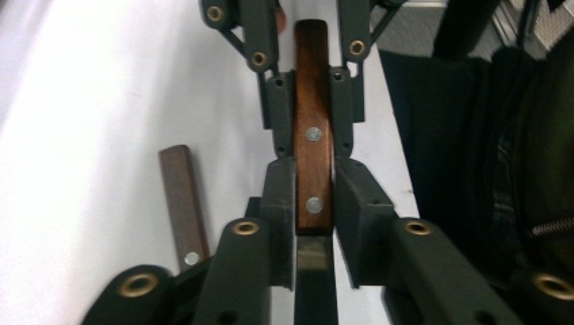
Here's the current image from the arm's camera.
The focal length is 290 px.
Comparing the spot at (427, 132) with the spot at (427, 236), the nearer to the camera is the spot at (427, 236).
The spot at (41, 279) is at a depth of 5.5 inches.
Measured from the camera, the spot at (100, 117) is 7.0 inches away.
